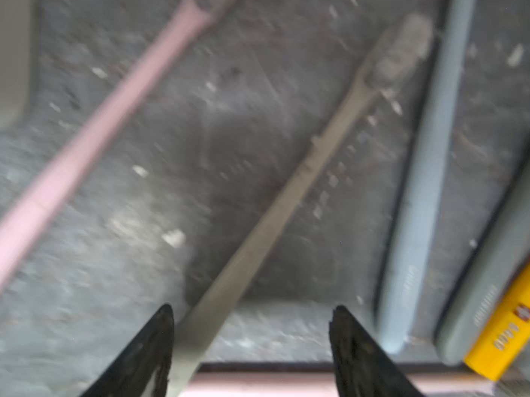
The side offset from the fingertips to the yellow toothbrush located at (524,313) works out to 115 mm to the right.
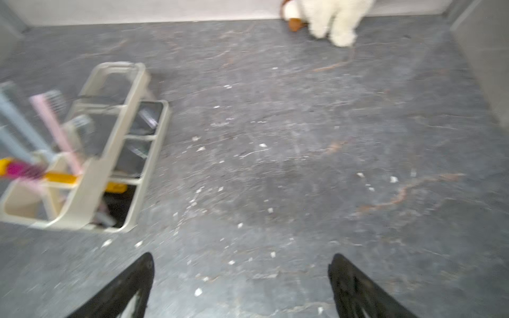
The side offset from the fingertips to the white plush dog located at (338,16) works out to 176 mm to the right.
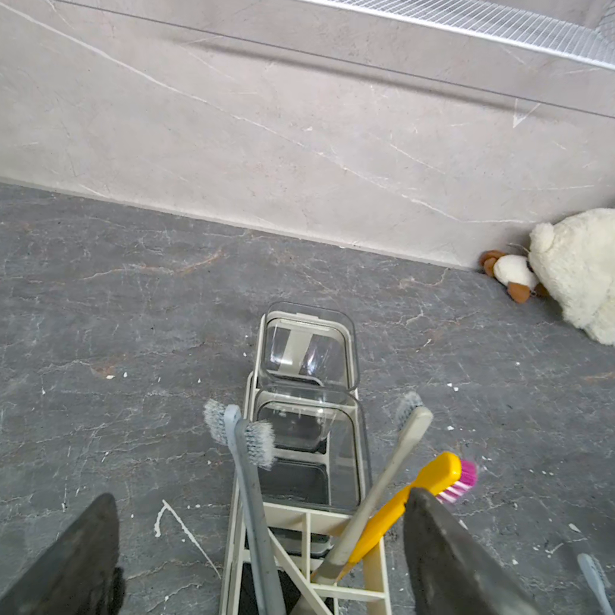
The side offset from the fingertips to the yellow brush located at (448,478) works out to 82 mm to the right.
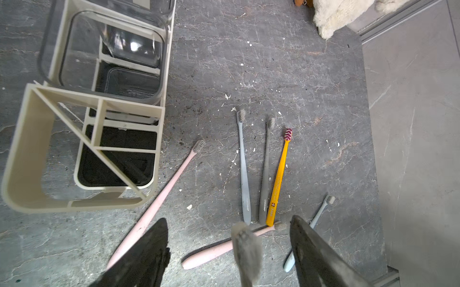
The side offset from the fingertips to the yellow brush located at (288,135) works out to 120 mm to the right.
